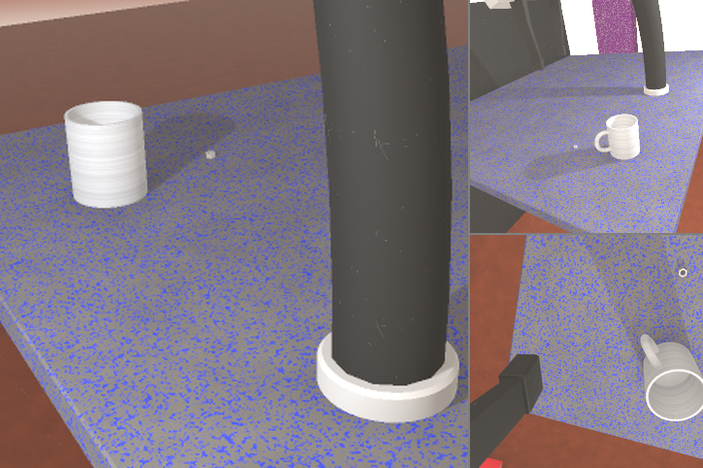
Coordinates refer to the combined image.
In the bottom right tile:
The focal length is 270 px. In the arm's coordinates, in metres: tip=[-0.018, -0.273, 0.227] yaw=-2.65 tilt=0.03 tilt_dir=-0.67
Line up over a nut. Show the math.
Nut: pixel (685, 273)
Going straight down, the gripper lands at: (638, 282)
Gap right in the picture ~ 0.057 m
Gap up in the picture ~ 0.014 m
Picture right, in the arm's axes = (cos(yaw), sin(yaw)) = (cos(-2.65), sin(-2.65)) = (-0.882, -0.472)
Picture up, in the arm's axes = (-sin(yaw), cos(yaw)) = (0.472, -0.882)
Move = gap right * picture right + gap up * picture up = 0.057 * (-0.882, -0.472) + 0.014 * (0.472, -0.882) = (-0.044, -0.039) m
New position = tip + move = (-0.018, -0.273) + (-0.044, -0.039) = (-0.062, -0.312) m
Distance to move = sqrt((-0.044)**2 + (-0.039)**2) = 0.059 m
Lined up before moving (within 0.02 m)? 0.059 >= 0.02, so no
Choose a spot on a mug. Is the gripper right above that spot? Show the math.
Mug: pixel (673, 387)
Going straight down, the gripper lands at: (638, 282)
Gap right in the picture ~ 0.058 m
Gap up in the picture ~ -0.147 m
Picture right, in the arm's axes = (cos(yaw), sin(yaw)) = (cos(-2.65), sin(-2.65)) = (-0.882, -0.472)
Picture up, in the arm's axes = (-sin(yaw), cos(yaw)) = (0.472, -0.882)
Move = gap right * picture right + gap up * picture up = 0.058 * (-0.882, -0.472) + (-0.147) * (0.472, -0.882) = (-0.121, 0.102) m
New position = tip + move = (-0.018, -0.273) + (-0.121, 0.102) = (-0.139, -0.171) m
Distance to move = sqrt((-0.121)**2 + 0.102**2) = 0.158 m
Lined up (within 0.02 m)? 0.158 >= 0.02, so no
